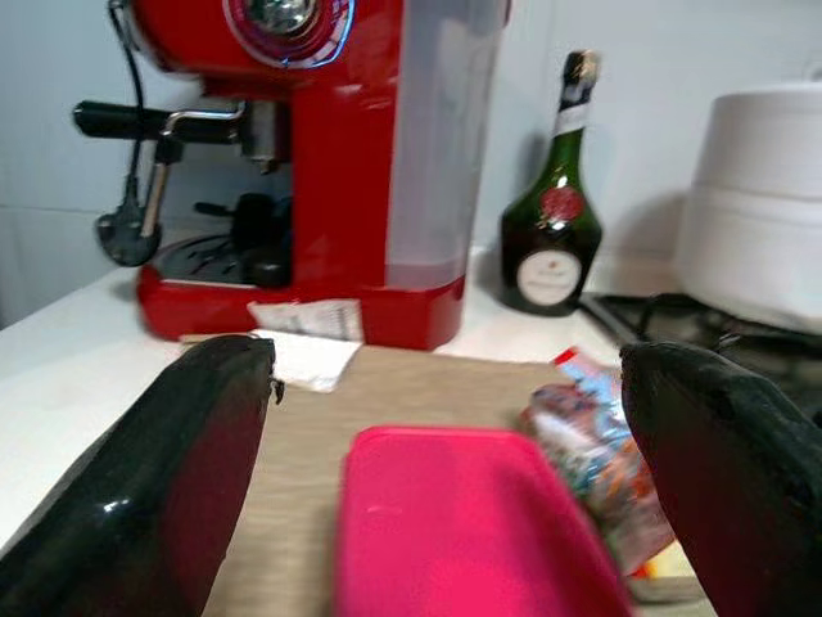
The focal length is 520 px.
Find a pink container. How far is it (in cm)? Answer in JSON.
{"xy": [460, 523], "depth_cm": 13.2}
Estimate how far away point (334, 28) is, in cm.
31.2
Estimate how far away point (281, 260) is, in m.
0.38
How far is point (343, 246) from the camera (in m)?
0.36
